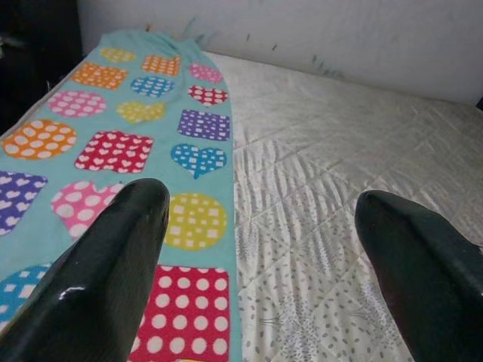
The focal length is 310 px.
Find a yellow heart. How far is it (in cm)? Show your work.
Pixel: (136, 112)
Endpoints: (117, 112), (164, 112)
Size in the image = 164 - 117 = 47 px
True size ≈ 11.1 cm
Depth = focal length · true size / size in the image = 310 · 11.1 / 47 = 73.2 cm
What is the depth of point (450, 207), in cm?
74.8
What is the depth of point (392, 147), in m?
0.93
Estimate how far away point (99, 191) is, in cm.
53.8
